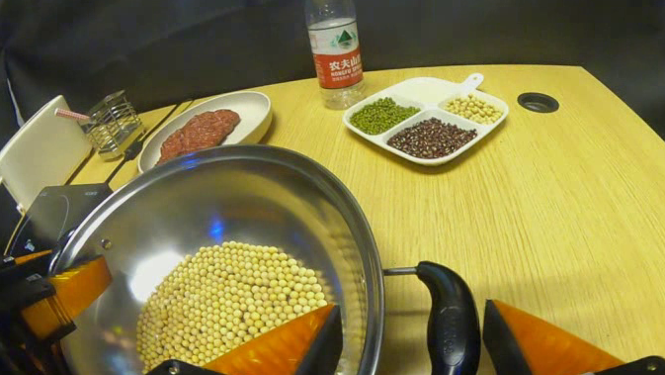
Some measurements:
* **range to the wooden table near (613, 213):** 18.3 centimetres.
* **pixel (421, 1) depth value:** 39.5 centimetres.
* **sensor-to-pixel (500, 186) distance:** 24.4 centimetres.
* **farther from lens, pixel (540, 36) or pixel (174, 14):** Pixel (174, 14).
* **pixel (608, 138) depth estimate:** 24.5 centimetres.
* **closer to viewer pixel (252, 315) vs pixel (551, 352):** Pixel (551, 352).
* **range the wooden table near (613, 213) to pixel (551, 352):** 19.4 centimetres.
